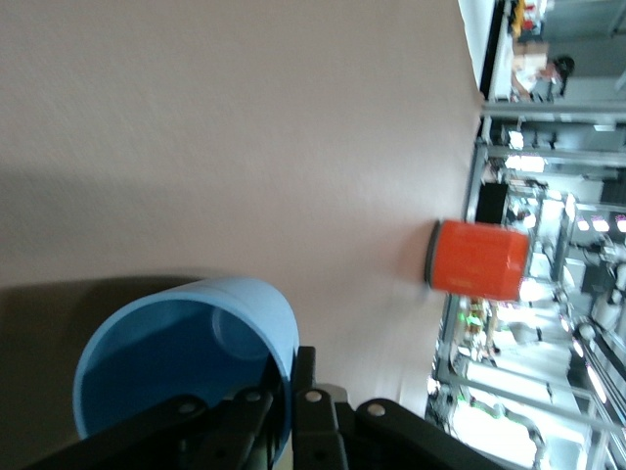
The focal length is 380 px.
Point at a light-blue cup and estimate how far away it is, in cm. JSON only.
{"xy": [201, 338], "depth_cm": 20.5}
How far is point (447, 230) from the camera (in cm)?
88.9
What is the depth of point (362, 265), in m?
0.48
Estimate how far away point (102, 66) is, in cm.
15.3
